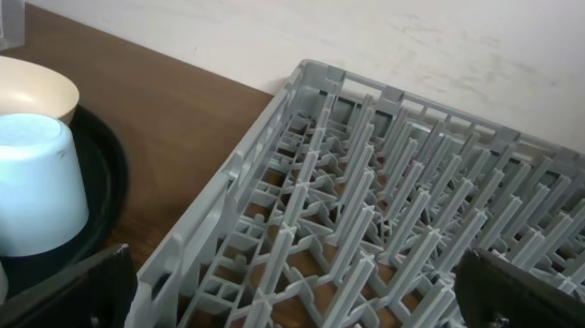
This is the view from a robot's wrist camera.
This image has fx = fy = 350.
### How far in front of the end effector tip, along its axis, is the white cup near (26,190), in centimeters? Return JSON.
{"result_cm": 12.2}

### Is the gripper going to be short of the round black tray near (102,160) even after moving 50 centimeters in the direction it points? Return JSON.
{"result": false}

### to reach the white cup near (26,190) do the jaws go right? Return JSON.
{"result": false}

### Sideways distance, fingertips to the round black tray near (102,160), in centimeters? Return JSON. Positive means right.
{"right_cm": -20.3}

